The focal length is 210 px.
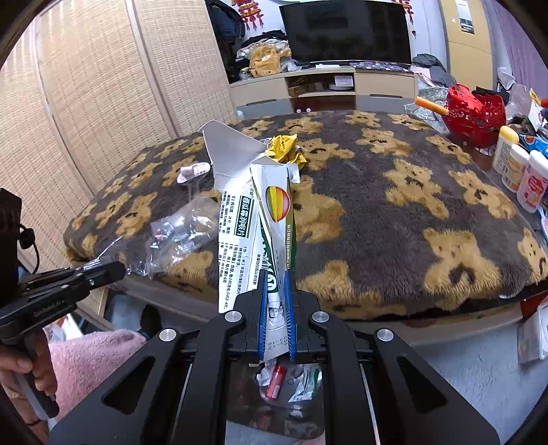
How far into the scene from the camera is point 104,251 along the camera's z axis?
30.3cm

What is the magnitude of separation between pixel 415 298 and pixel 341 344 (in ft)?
0.514

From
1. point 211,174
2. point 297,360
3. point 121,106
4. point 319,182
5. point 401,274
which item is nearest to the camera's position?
point 297,360

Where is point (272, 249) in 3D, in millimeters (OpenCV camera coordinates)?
(-1, 14, 120)

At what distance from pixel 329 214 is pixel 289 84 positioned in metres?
1.550

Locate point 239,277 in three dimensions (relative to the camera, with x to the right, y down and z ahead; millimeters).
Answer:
(-22, 33, 130)

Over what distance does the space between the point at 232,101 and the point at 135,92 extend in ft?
2.076

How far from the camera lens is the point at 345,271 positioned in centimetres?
18.8

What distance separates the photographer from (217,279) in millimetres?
224

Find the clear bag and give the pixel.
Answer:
[178,233]

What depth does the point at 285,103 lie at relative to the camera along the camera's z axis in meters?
1.438

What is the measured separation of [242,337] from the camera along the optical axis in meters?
0.070

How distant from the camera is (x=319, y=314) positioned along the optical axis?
8.0 centimetres

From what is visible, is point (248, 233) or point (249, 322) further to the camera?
point (248, 233)

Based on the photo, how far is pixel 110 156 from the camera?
26.92 inches

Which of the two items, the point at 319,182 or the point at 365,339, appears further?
the point at 319,182

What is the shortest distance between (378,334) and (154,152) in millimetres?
809

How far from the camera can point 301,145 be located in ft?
1.306
